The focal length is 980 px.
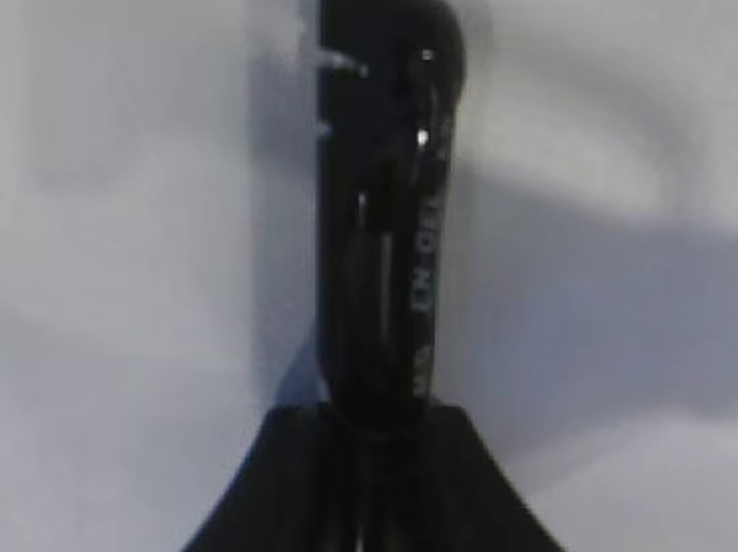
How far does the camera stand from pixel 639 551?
126mm

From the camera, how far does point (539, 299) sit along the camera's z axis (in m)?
0.113

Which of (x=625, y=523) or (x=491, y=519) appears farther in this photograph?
(x=625, y=523)

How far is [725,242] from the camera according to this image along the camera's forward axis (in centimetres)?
11.1

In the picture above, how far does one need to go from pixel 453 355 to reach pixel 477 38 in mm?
37

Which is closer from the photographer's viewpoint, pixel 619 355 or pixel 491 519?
pixel 491 519

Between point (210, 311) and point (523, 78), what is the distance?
0.146ft

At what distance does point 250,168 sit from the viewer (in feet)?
0.358

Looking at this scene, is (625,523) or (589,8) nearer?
(589,8)

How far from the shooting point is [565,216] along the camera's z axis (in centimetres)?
11.0

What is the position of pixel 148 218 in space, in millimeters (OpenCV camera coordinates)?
(-25, -7, 111)

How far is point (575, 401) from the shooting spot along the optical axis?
0.118 m

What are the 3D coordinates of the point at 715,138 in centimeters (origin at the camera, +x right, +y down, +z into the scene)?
(3.8, -1.5, 10.8)

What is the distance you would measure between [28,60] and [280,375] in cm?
4.5

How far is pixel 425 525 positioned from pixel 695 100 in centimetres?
5.4

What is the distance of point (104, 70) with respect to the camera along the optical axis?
0.346 feet

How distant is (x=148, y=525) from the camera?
124 mm
